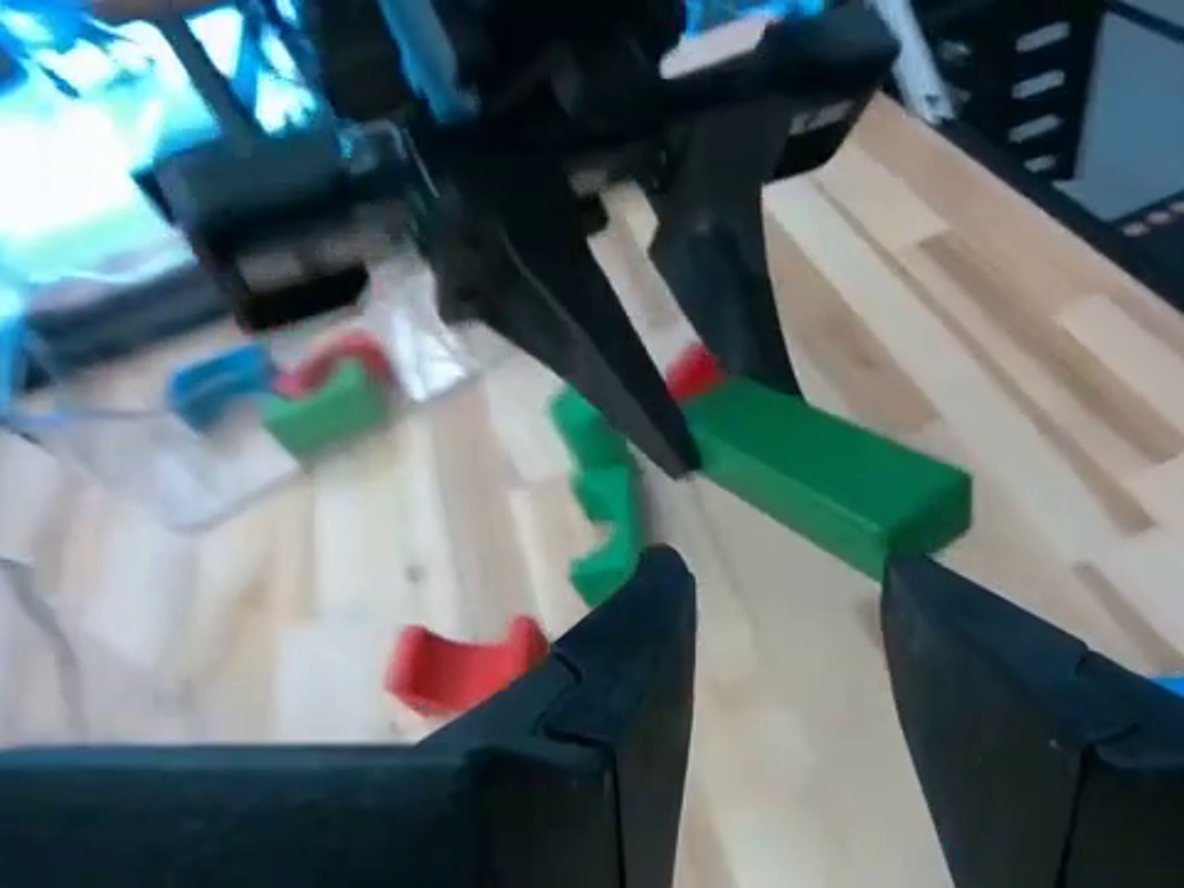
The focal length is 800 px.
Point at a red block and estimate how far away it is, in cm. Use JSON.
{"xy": [450, 674], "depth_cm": 34.9}
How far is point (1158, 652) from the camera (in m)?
0.306
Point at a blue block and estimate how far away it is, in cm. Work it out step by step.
Position in the image: (225, 378)
Opposite edges: (176, 411), (265, 353)
Size in pixels = sqrt((265 - 176)**2 + (411 - 353)**2) = 106 px
Real size ~ 6.7 cm
Depth = focal length * real size / size in pixels = 800 * 6.7 / 106 = 50.6 cm
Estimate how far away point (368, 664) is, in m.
0.377
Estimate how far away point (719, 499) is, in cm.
40.0
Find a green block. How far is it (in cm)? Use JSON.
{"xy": [871, 501], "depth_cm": 15.6}
